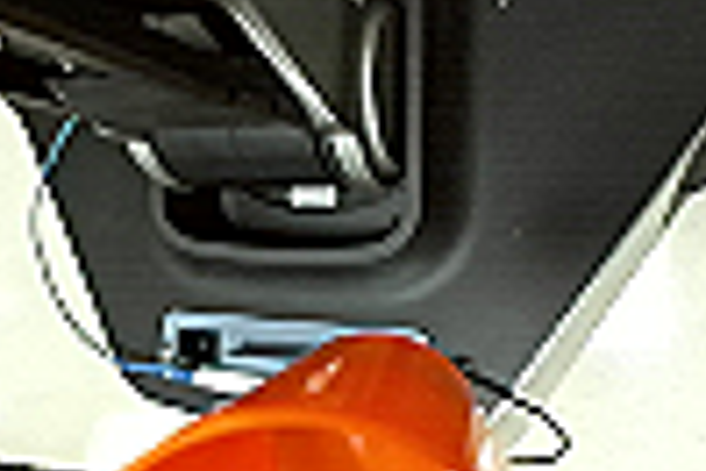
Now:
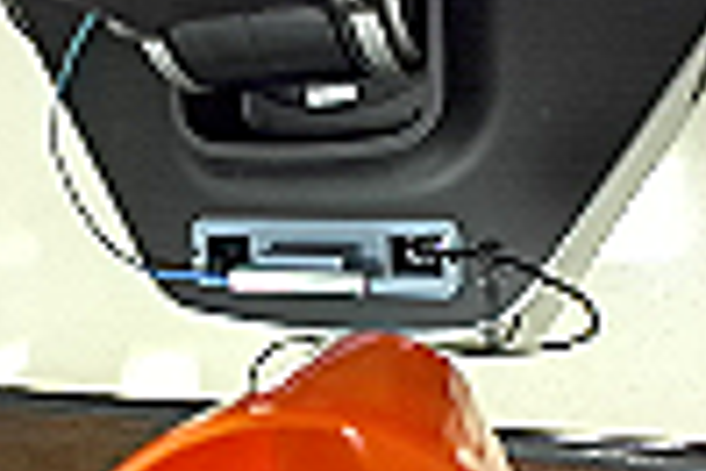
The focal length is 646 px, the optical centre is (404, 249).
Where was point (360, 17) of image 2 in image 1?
[338, 139]
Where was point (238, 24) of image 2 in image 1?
[223, 135]
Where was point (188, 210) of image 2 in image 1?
[161, 302]
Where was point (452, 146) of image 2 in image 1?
[427, 259]
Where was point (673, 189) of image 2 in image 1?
[649, 298]
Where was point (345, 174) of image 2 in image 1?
[321, 278]
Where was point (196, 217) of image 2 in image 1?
[167, 310]
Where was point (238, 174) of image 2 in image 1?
[215, 270]
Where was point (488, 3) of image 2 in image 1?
[468, 126]
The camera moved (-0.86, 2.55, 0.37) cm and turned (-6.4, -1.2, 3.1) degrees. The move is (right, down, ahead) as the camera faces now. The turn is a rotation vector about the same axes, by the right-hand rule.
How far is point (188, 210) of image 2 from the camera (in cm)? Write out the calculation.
Match in image 1: (161, 302)
Lens distortion: small
With the camera's turn undone = (161, 302) rotated by (6.4, 1.2, -3.1) degrees = (178, 242)
Disparity in y = 242 - 210 = 32 px
Pixels from centre = 242 - 249 = -7 px
Depth = (focal length · move down - pixels from centre · move ahead) / disparity = (646 · 2.55 - (-7) · 0.37) / 32 = (1647.3 - (-2.59)) / 32 = 1649.89 / 32 = 51.6 cm
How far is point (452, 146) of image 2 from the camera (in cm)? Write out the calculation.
Match in image 1: (427, 259)
Lens distortion: small
With the camera's turn undone = (427, 259) rotated by (6.4, 1.2, -3.1) degrees = (439, 185)
Disparity in y = 185 - 146 = 39 px
Pixels from centre = 185 - 249 = -64 px
Depth = (focal length · move down - pixels from centre · move ahead) / disparity = (646 · 2.55 - (-64) · 0.37) / 39 = (1647.3 - (-23.68)) / 39 = 1670.98 / 39 = 42.8 cm
